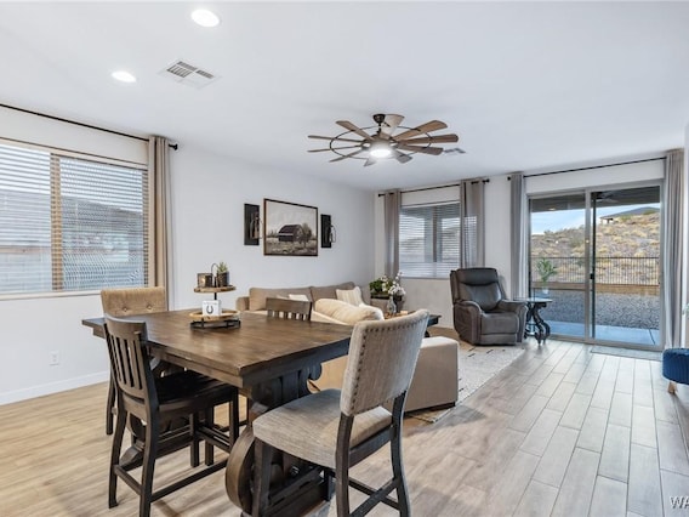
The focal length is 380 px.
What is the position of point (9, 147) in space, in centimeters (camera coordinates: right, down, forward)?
(-289, -96, 329)

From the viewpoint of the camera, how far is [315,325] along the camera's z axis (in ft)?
7.27

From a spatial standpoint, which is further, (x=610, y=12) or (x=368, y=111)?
(x=368, y=111)

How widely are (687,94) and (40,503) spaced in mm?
5093

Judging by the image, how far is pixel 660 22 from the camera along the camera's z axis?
209 centimetres

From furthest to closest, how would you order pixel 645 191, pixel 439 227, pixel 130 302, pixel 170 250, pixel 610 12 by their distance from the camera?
pixel 439 227, pixel 645 191, pixel 170 250, pixel 130 302, pixel 610 12

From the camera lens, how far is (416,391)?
2.96 m

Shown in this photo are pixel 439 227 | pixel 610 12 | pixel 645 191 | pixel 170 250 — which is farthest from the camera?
pixel 439 227

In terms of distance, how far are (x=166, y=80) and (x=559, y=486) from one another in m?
3.64

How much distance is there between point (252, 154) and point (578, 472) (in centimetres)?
445

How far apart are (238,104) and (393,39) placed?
1.57m

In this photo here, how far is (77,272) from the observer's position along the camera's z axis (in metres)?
3.67

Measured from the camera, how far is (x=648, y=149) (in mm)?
4540

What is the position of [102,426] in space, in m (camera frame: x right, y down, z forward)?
(-1.79, 1.24, 2.81)

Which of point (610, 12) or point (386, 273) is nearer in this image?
point (610, 12)

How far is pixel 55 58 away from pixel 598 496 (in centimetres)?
417

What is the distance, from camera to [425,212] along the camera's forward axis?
6855 millimetres

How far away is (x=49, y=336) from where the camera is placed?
3.49m

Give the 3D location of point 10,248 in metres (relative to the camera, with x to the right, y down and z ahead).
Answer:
(-2.88, -0.09, 3.29)

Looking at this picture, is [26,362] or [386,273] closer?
[26,362]

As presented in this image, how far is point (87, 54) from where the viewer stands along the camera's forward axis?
8.06 ft

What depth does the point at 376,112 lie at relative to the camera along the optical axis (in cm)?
334

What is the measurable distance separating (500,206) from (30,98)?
5.83 metres
